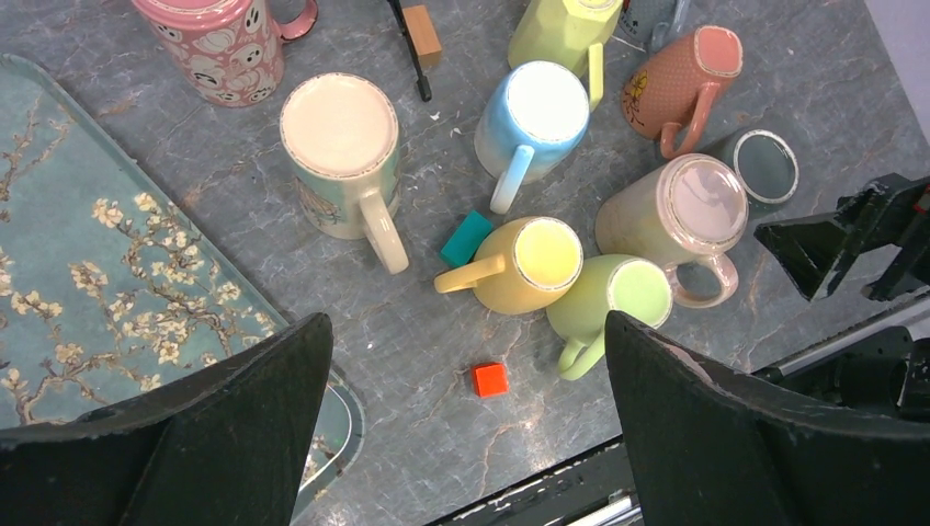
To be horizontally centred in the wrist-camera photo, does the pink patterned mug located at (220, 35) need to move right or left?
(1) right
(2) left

1

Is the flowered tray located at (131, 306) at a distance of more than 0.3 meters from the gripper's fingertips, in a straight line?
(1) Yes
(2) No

1

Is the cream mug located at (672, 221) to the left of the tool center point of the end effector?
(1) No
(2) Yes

1

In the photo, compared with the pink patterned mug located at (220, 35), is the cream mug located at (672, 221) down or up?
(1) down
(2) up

1

